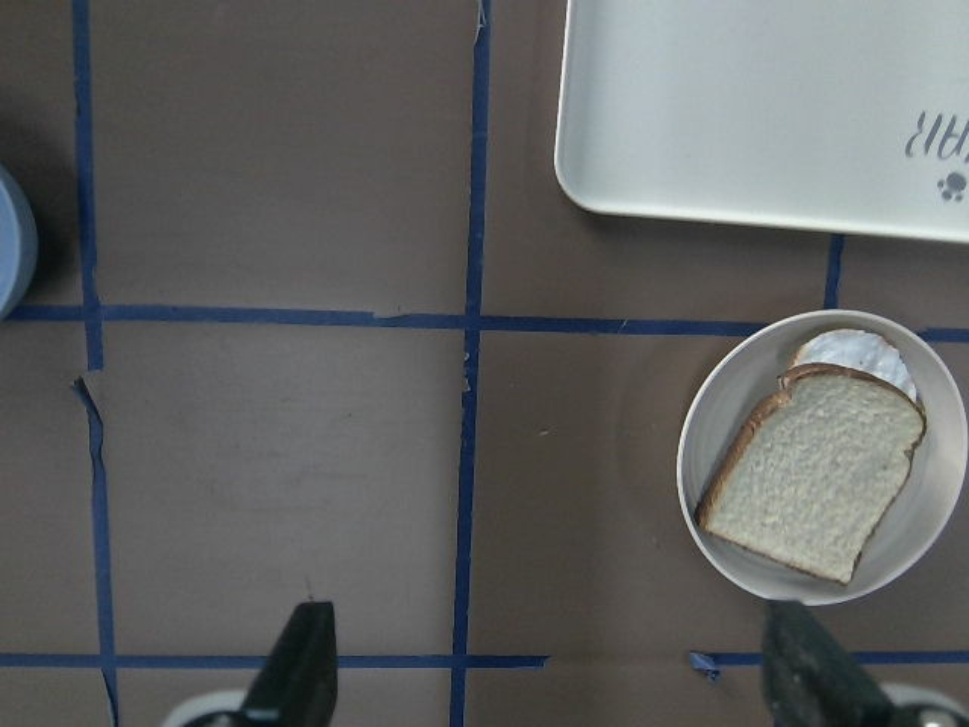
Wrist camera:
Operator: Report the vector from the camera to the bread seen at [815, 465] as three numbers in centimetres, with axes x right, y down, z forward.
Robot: (21.0, 6.4, 45.0)
